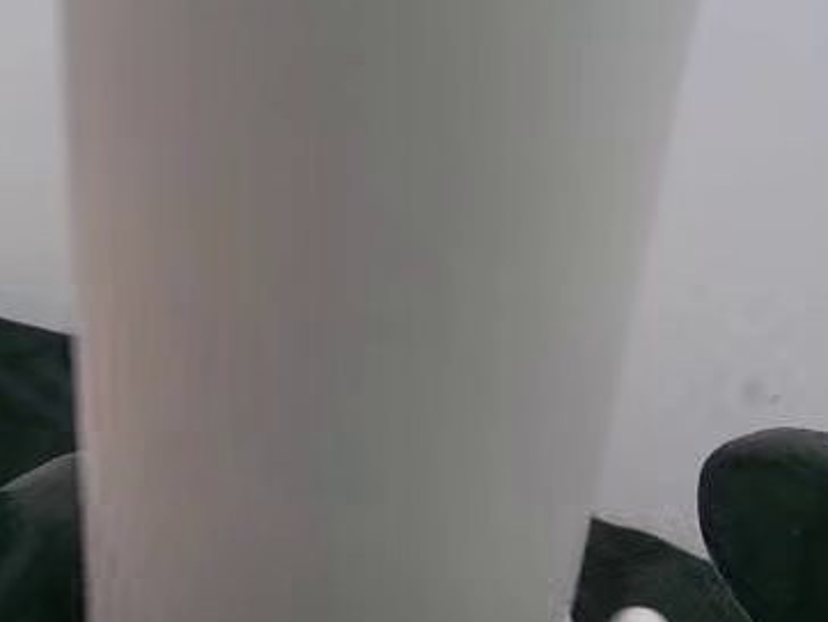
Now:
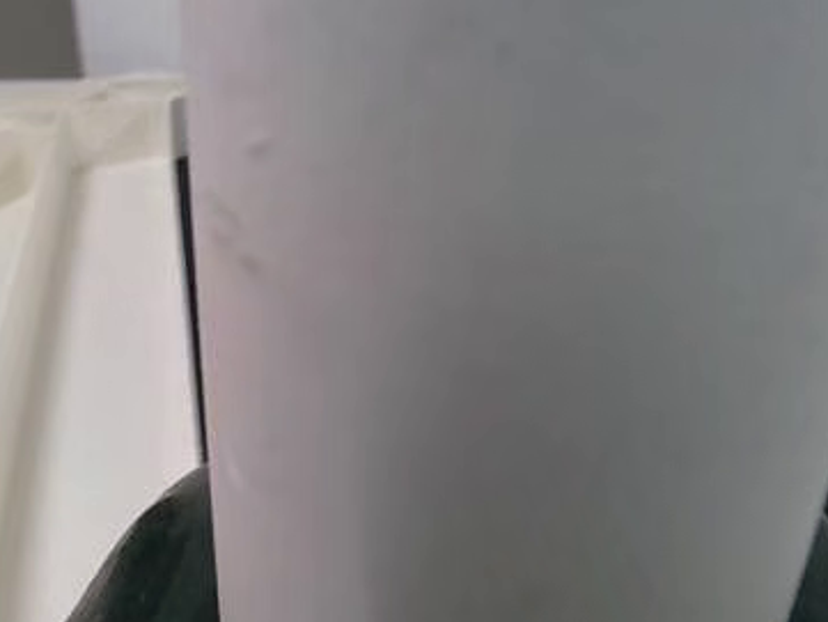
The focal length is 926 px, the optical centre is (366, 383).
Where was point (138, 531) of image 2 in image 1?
on the gripper
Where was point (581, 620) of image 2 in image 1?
out of view
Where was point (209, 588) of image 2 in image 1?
on the gripper
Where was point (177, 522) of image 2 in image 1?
on the gripper
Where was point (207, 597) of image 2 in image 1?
on the gripper
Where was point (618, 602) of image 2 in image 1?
out of view
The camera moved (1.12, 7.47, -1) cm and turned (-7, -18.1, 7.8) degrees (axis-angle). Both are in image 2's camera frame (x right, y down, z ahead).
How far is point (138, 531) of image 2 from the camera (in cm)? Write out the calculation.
In image 1: it moves with the camera, so can't triangulate
Estimated depth ≈ 7.3 cm
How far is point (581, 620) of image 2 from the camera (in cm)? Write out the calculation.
In image 1: out of view, so can't triangulate
Estimated depth ≈ 5.3 cm
